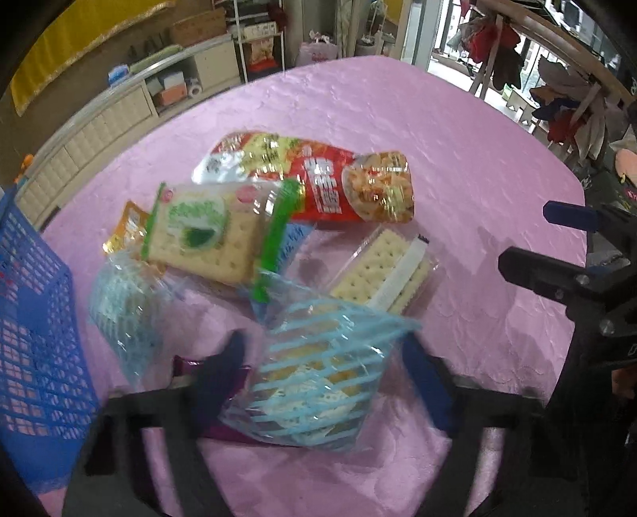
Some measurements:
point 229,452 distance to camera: 11 centimeters
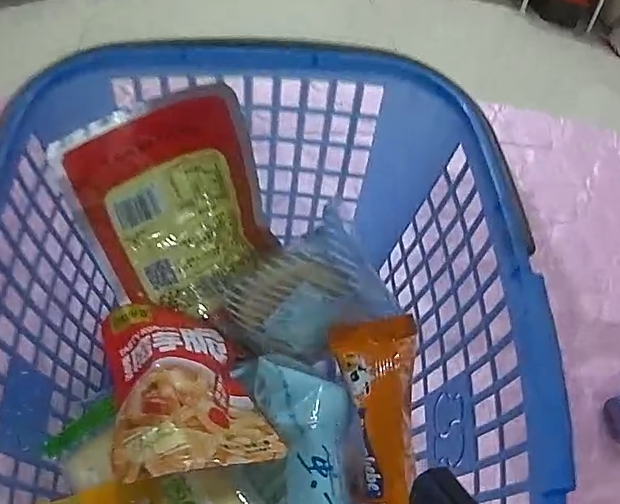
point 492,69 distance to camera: 120 centimeters
